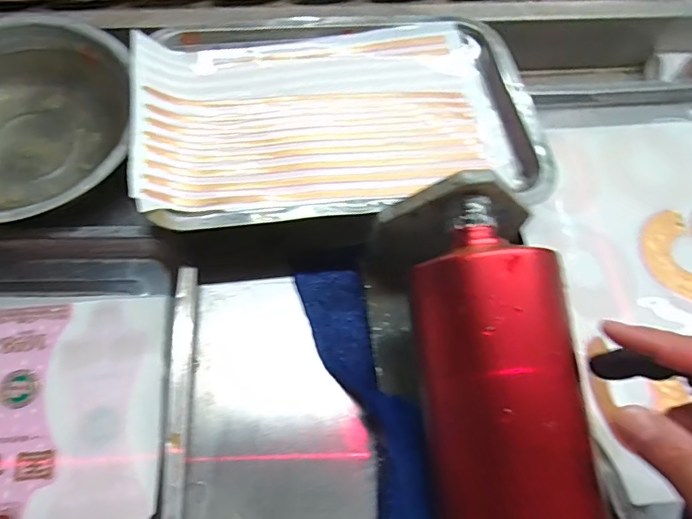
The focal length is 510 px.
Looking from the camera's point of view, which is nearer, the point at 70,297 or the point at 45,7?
the point at 70,297

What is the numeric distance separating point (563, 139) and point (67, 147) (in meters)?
0.434

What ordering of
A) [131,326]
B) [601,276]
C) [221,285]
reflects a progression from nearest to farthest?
1. [131,326]
2. [221,285]
3. [601,276]

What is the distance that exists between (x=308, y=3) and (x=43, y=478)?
458mm

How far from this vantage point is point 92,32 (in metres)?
0.414

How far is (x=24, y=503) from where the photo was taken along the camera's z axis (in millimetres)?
299

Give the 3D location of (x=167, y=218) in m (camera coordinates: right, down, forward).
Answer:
(-0.121, -0.027, 0.330)

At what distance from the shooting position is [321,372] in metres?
0.365

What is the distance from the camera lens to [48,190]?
396 mm

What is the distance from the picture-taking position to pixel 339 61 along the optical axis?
0.432m

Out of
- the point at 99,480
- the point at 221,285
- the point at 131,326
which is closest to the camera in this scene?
the point at 99,480

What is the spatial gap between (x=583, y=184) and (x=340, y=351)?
0.271m

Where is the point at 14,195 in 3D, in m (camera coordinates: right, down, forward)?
(-0.270, -0.052, 0.387)

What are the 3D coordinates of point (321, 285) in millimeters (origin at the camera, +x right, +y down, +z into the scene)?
(-21, 21, 391)

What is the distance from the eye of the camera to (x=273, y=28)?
440 millimetres

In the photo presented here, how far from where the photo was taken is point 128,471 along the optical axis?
1.014ft

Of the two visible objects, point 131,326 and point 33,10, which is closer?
point 131,326

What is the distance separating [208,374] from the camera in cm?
35.5

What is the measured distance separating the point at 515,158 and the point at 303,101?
17.2 centimetres

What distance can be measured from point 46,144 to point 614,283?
0.481 meters

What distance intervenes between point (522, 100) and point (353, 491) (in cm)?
32.4

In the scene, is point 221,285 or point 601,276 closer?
point 221,285

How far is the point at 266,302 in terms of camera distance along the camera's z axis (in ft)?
1.265
